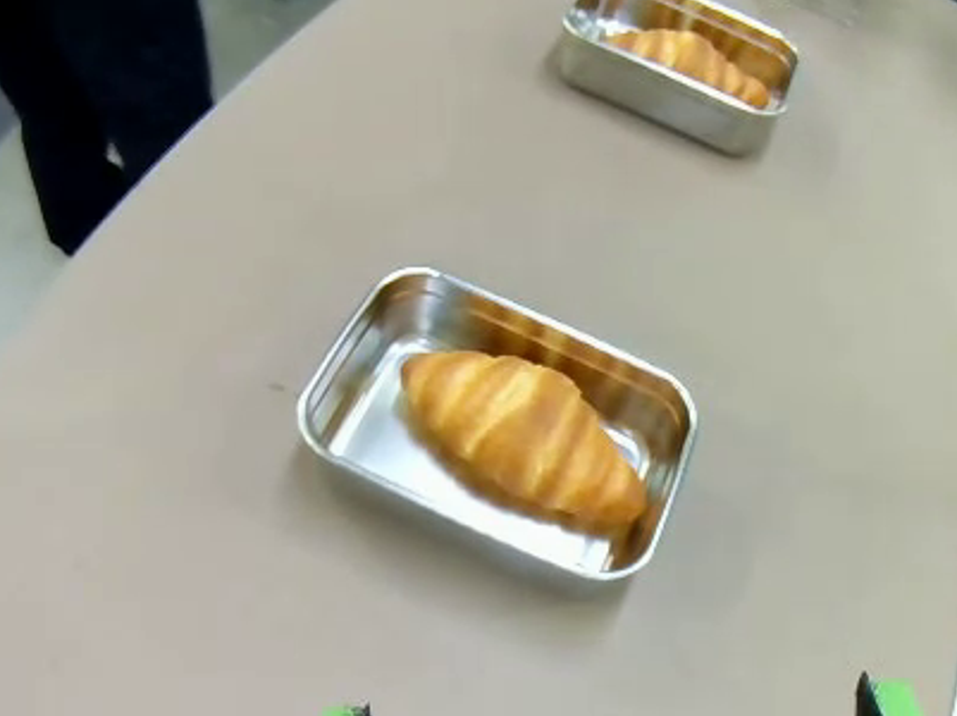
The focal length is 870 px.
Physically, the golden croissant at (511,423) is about 131 mm in length.
